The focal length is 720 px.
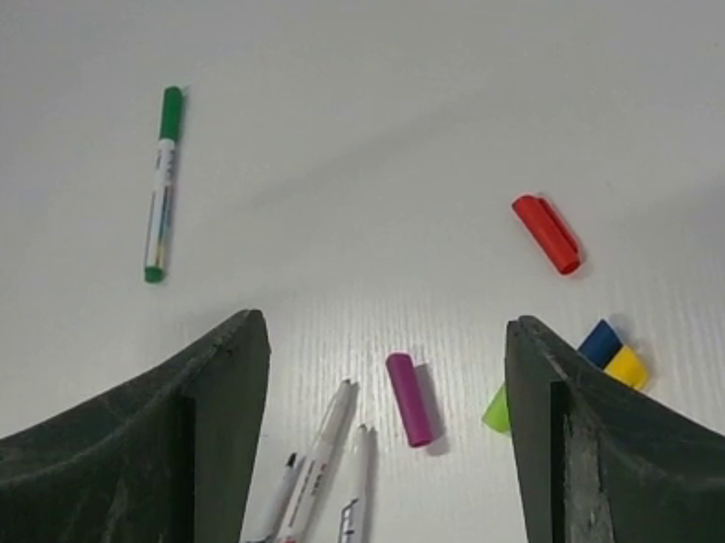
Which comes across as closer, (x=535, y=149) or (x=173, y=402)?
(x=173, y=402)

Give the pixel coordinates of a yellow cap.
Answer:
[628, 367]

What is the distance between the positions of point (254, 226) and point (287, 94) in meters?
0.089

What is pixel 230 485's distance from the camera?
0.128 metres

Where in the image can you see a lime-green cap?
(494, 408)

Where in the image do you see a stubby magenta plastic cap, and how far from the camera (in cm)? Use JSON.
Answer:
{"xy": [410, 398], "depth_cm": 32.0}

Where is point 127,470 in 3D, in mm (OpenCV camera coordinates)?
(-26, 22, 85)

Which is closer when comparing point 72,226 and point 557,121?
point 557,121

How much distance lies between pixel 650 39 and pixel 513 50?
0.232ft

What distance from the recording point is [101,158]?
52.3cm

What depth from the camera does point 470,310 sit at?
33.1cm

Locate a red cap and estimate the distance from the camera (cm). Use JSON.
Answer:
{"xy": [547, 233], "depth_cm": 31.4}

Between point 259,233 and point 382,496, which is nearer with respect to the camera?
point 382,496

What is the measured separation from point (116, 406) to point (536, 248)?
0.253m

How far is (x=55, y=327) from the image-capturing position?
1.581 ft

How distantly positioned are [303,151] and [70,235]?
0.637 ft

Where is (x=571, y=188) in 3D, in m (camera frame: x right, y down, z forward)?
(0.097, -0.039, 0.326)

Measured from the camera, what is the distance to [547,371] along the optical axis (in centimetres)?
10.6

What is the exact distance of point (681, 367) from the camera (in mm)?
275

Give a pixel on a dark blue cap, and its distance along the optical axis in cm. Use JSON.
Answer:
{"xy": [599, 342], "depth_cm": 28.6}

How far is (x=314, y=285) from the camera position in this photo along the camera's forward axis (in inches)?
15.10

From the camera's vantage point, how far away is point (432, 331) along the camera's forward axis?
0.338 metres
